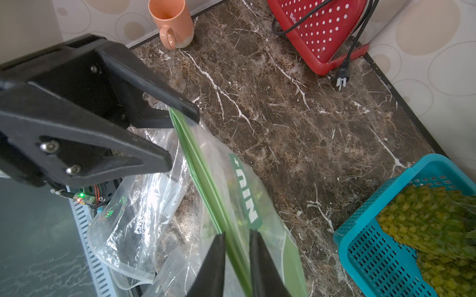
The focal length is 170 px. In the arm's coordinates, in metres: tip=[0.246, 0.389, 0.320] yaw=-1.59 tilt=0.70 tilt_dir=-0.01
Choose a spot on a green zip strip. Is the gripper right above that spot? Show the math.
Green zip strip: at (200, 173)
Where the gripper would land: (238, 242)
Gap right in the picture ~ -0.024 m
Gap up in the picture ~ 0.037 m
Picture right, in the arm's axes = (cos(yaw), sin(yaw)) = (cos(-1.59), sin(-1.59)) = (-0.019, -1.000)
Picture up, in the arm's axes = (-sin(yaw), cos(yaw)) = (1.000, -0.019)
Move = gap right * picture right + gap up * picture up = -0.024 * (-0.019, -1.000) + 0.037 * (1.000, -0.019) = (0.037, 0.023) m
Goal = tip + move = (0.246, 0.389) + (0.037, 0.023) = (0.283, 0.412) m
Distance to move = sqrt(0.037**2 + 0.023**2) = 0.044 m
Lined up (within 0.02 m)? 0.044 >= 0.02, so no
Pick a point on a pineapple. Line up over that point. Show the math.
Pineapple: at (425, 219)
Where the gripper would land: (238, 242)
Gap right in the picture ~ 0.305 m
Gap up in the picture ~ -0.012 m (as if seen from straight overhead; perspective puts the point's pixel above the landing spot)
Picture right, in the arm's axes = (cos(yaw), sin(yaw)) = (cos(-1.59), sin(-1.59)) = (-0.019, -1.000)
Picture up, in the arm's axes = (-sin(yaw), cos(yaw)) = (1.000, -0.019)
Move = gap right * picture right + gap up * picture up = 0.305 * (-0.019, -1.000) + (-0.012) * (1.000, -0.019) = (-0.018, -0.305) m
Goal = tip + move = (0.246, 0.389) + (-0.018, -0.305) = (0.228, 0.084) m
Distance to move = sqrt((-0.018)**2 + (-0.305)**2) = 0.306 m
Lined up before the move (within 0.02 m)? 0.306 >= 0.02, so no
